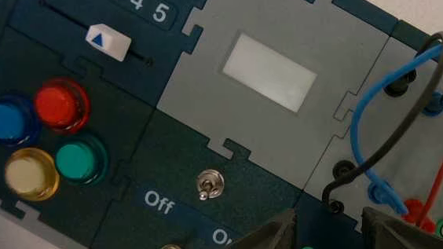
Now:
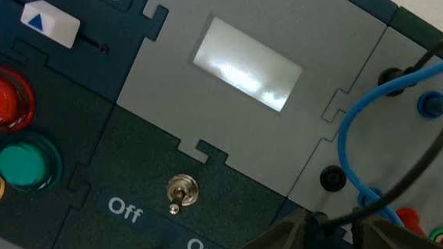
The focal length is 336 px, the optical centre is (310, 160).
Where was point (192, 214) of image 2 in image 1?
[217, 206]
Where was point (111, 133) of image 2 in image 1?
[151, 134]
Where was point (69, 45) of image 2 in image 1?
[121, 59]
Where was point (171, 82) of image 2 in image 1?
[203, 89]
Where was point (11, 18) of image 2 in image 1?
[76, 39]
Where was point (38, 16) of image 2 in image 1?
[99, 35]
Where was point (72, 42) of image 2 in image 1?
[124, 57]
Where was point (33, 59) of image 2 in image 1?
[91, 72]
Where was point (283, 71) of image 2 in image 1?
[299, 77]
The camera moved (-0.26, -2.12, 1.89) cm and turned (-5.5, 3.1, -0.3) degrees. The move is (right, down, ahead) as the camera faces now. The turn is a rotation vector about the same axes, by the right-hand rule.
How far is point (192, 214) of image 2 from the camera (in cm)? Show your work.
Same point in image 1: (217, 206)
Lens distortion: small
Without the rotation = (217, 206) rotated by (5.5, -3.1, 0.3) degrees = (198, 173)
Parallax in y = 173 - 214 = -41 px
Pixels from centre = 173 - 160 = 13 px
Depth = (focal length · move down - pixels from centre · move ahead) / parallax = (336 · (-2.12) - 13 · 1.89) / (-41) = (-712.32 - 24.57) / (-41) = -736.89 / (-41) = 18.0 cm
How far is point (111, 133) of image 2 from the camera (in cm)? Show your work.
Same point in image 1: (151, 134)
Lens distortion: small
Without the rotation = (151, 134) rotated by (5.5, -3.1, 0.3) degrees = (126, 99)
Parallax in y = 99 - 133 = -34 px
Pixels from centre = 99 - 160 = -61 px
Depth = (focal length · move down - pixels from centre · move ahead) / parallax = (336 · (-2.12) - (-61) · 1.89) / (-34) = (-712.32 - (-115.29)) / (-34) = -597.03 / (-34) = 17.6 cm
